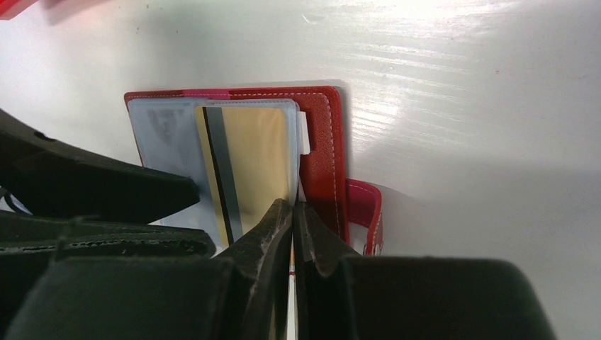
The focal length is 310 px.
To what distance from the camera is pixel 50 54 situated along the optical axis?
258mm

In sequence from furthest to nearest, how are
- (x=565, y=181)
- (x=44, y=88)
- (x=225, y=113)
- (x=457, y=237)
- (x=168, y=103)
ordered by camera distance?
(x=44, y=88) > (x=168, y=103) > (x=225, y=113) > (x=457, y=237) > (x=565, y=181)

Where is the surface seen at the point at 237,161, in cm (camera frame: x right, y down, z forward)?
(-3.3, -0.4, 16.5)

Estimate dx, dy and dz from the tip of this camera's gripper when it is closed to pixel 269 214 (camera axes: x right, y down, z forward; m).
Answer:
(-0.009, 0.000, -0.031)

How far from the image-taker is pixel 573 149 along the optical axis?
9.2cm

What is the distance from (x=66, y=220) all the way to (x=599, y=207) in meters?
0.18

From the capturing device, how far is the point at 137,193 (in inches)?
6.78

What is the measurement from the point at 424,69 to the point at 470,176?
0.04 meters

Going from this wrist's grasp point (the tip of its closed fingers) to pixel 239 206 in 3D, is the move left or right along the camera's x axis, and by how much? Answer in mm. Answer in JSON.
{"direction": "left", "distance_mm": 31}

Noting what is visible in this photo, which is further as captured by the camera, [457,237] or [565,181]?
[457,237]

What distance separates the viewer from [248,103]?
15.0 centimetres

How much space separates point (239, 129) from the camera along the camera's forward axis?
0.16 meters

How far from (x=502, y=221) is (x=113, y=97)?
25.2 centimetres

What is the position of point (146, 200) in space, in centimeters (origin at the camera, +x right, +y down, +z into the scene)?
(-8.7, 1.8, 17.5)

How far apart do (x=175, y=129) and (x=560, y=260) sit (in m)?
0.19

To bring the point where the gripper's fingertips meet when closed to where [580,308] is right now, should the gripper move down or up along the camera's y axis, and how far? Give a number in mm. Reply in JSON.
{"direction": "down", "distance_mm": 30}

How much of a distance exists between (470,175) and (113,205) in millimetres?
177

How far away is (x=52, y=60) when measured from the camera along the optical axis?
260 millimetres

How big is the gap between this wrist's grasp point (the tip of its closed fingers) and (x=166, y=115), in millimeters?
99

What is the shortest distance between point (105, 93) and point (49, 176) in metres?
0.10

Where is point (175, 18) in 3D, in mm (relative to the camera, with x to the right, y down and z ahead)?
(-66, -81, 164)

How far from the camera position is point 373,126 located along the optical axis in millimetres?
124

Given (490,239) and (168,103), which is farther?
(168,103)

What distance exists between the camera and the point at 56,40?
24.4 centimetres

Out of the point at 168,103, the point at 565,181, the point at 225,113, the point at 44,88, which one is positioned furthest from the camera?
the point at 44,88

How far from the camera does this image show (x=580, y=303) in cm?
10.5

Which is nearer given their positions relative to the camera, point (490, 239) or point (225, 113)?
point (490, 239)
